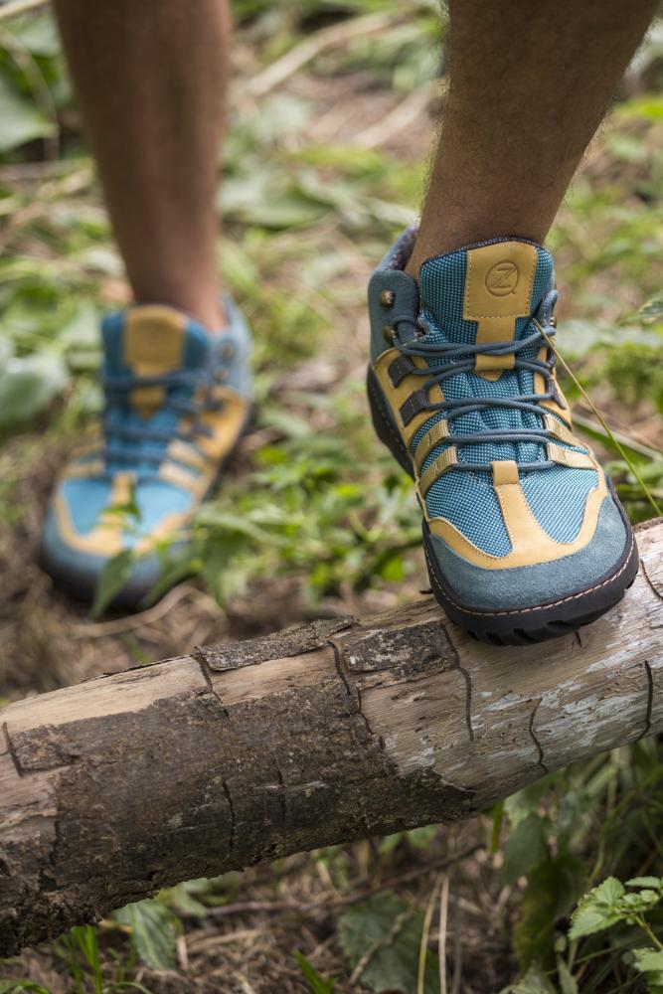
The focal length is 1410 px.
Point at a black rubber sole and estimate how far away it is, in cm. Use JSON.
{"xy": [528, 613], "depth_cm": 71.8}
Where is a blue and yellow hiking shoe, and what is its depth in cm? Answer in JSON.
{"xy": [493, 443], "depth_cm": 77.2}
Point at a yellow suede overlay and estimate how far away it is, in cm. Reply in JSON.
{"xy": [522, 525], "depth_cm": 74.7}
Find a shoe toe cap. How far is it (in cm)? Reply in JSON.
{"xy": [538, 574], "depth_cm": 72.7}
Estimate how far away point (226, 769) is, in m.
0.70
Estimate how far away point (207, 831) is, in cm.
70.2
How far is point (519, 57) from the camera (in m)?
0.69
